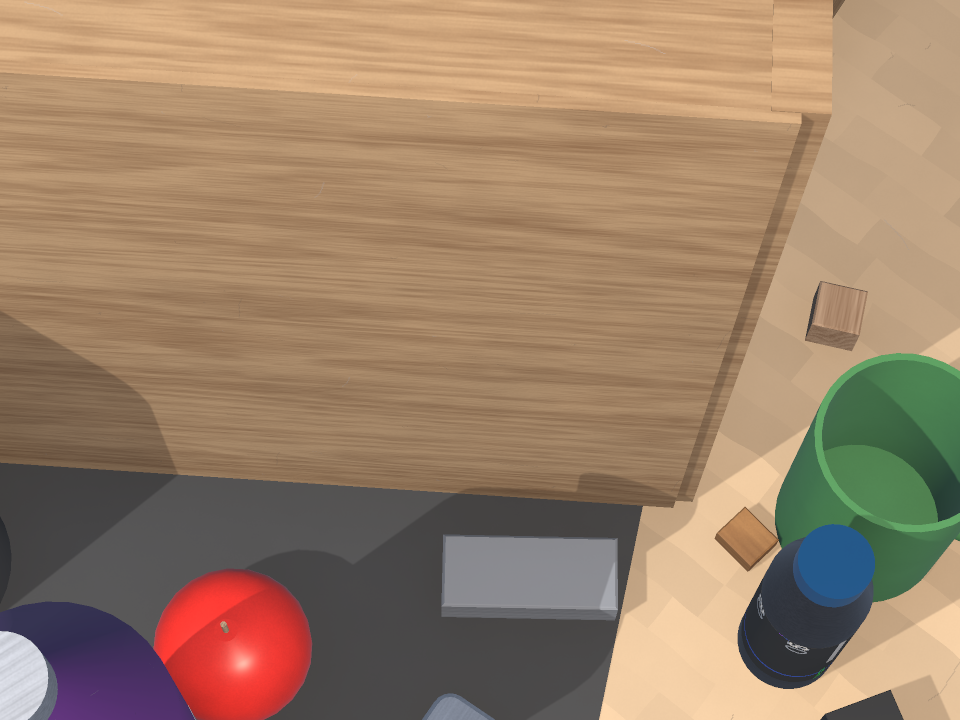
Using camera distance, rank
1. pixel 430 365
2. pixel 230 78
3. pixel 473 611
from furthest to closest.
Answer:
pixel 473 611 > pixel 430 365 > pixel 230 78

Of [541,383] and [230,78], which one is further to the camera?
[541,383]

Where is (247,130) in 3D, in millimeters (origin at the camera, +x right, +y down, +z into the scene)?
(-70, -69, 638)

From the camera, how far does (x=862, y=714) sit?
903 millimetres

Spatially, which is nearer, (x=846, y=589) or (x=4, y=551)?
(x=846, y=589)

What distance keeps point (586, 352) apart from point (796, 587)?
0.133 meters

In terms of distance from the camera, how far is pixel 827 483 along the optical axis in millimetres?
854

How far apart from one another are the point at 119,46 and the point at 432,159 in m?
0.100

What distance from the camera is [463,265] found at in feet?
2.370

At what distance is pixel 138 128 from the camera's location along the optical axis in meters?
0.641

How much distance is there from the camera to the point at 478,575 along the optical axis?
93.2 centimetres

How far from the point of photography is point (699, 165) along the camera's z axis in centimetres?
64.0

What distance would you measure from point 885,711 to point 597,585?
13.4 centimetres

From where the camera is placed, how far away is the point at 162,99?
2.042ft

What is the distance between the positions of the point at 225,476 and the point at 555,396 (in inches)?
7.82

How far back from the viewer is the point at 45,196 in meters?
0.692

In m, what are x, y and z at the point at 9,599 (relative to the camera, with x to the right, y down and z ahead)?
(-0.210, 0.107, 0.948)
